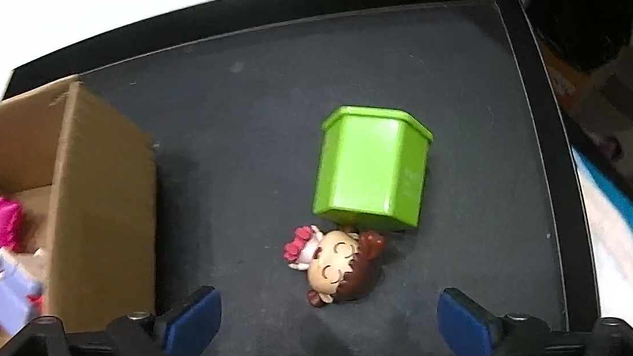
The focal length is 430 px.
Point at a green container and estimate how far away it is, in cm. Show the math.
Pixel: (374, 150)
Edges: (364, 227), (380, 108)
Size in the image = sqrt((380 - 364)**2 + (227 - 108)**2) = 120 px
Real size ~ 5.6 cm
Distance = focal length * real size / size in the image = 430 * 5.6 / 120 = 20.1 cm
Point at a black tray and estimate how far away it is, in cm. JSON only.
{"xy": [234, 82], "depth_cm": 27.5}
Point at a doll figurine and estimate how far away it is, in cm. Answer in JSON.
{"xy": [339, 266], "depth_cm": 19.5}
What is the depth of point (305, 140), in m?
0.252
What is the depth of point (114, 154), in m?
0.198
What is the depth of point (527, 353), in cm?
7.6
